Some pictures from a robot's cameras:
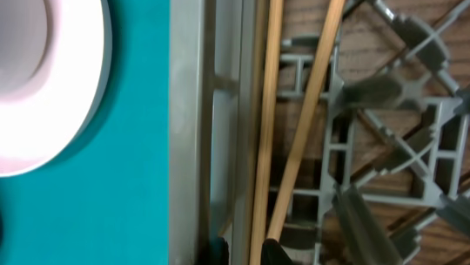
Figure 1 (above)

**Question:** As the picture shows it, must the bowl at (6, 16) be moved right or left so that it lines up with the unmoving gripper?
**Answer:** Right

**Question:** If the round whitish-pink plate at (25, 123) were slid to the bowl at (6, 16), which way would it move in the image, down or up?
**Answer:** Up

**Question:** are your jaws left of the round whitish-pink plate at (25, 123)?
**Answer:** No

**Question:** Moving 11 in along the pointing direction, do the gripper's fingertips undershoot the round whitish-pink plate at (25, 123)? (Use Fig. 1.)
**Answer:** No

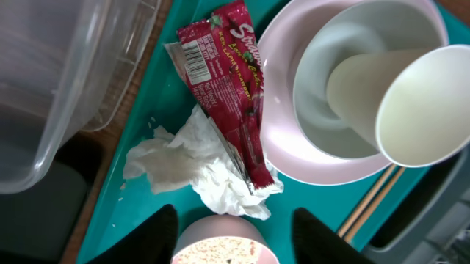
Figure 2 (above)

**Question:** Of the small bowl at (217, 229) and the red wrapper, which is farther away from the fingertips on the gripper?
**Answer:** The small bowl

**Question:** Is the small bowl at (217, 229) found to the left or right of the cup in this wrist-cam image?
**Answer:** Left

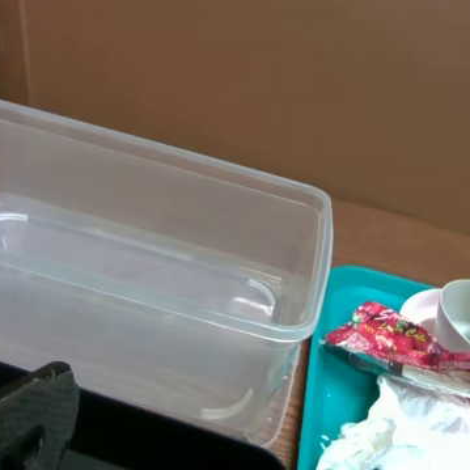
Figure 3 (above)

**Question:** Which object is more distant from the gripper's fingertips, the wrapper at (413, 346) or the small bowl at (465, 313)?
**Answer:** The small bowl

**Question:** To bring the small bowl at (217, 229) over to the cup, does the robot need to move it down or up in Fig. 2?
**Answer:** Up

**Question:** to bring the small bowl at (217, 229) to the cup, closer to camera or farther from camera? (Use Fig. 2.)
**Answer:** Closer

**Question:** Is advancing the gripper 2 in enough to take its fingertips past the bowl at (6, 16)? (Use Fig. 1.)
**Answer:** No

